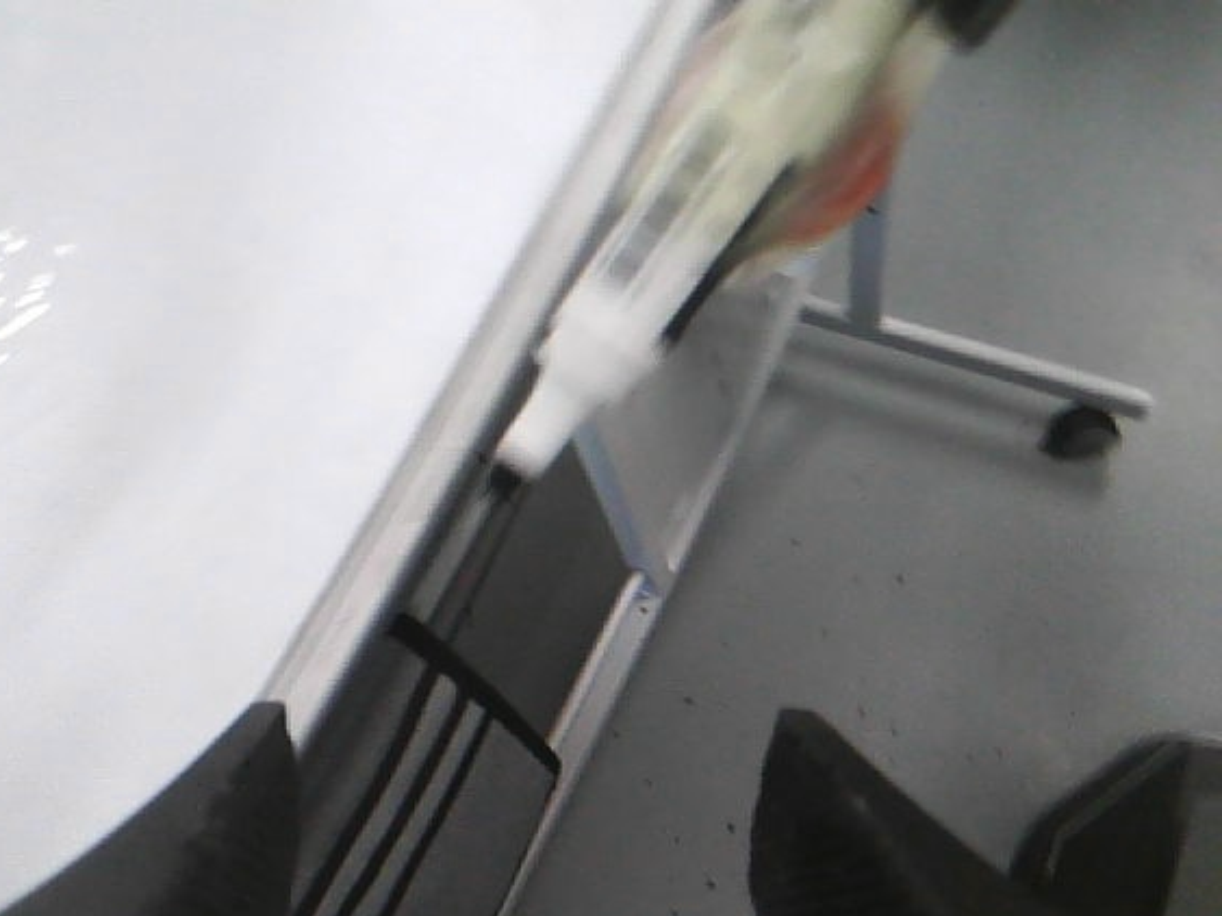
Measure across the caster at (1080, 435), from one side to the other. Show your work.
Actual size ≈ 5.7 cm
Edges: (1080, 406), (1080, 461)
Apparent size = 461 - 406 = 55 px
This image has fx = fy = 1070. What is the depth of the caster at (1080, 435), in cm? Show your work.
Depth = focal length · actual size / apparent size = 1070 · 5.7 / 55 = 110.9 cm
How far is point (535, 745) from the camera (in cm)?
61.2
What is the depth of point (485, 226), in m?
0.35
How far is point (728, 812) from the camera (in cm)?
106.4
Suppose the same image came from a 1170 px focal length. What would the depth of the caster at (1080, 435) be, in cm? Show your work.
Depth = focal length · actual size / apparent size = 1170 · 5.7 / 55 = 121.3 cm
